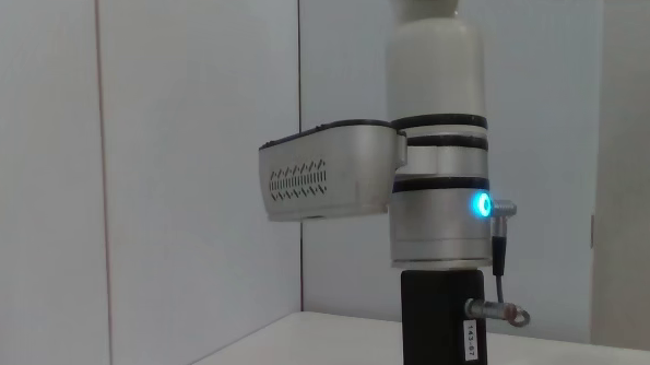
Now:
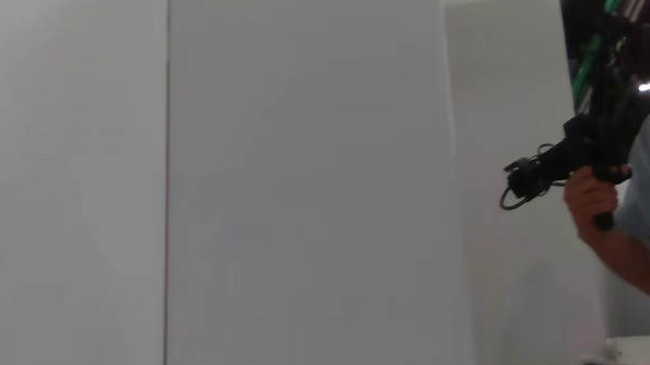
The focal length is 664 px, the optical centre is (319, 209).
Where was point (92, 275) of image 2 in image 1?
out of view
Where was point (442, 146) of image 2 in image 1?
out of view
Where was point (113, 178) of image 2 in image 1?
out of view
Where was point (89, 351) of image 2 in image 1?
[229, 33]
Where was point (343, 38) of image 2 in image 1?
out of view
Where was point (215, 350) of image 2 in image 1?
[343, 49]
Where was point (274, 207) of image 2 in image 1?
out of view
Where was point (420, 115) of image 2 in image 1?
out of view
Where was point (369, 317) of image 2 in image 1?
[494, 17]
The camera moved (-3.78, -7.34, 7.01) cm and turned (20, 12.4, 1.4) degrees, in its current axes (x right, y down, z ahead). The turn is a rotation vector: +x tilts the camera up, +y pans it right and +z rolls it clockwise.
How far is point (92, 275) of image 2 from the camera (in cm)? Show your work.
Match in image 1: out of view, so can't triangulate
Estimated depth: about 69.7 cm
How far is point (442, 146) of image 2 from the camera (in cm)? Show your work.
Match in image 1: out of view, so can't triangulate
Estimated depth: about 88.9 cm
